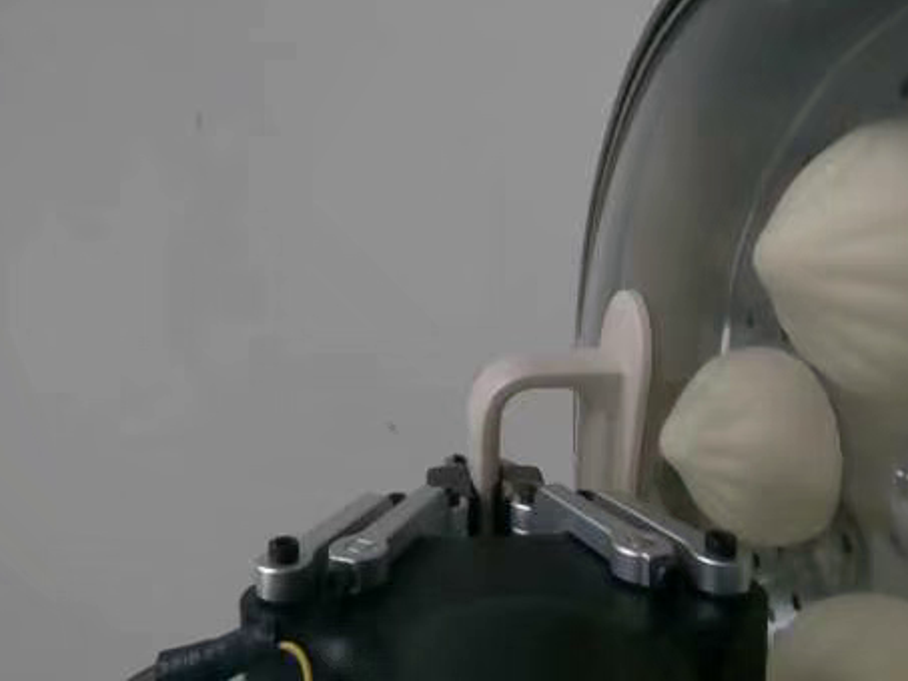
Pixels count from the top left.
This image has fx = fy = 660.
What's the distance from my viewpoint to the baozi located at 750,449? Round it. 0.24 metres.
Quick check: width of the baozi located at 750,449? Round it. 0.06 metres.
